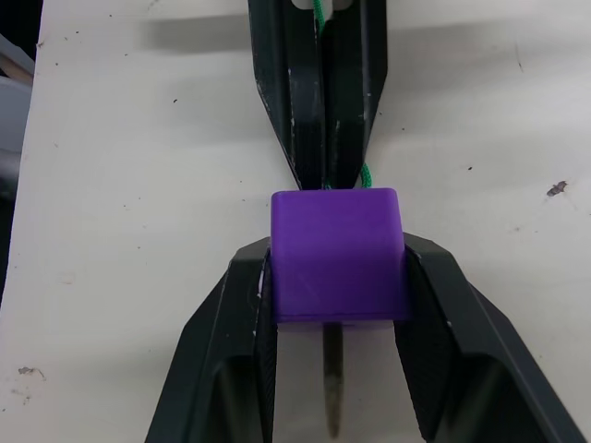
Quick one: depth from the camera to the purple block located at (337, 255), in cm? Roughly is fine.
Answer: Around 8 cm.
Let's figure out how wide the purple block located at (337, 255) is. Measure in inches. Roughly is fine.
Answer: Around 1 in.
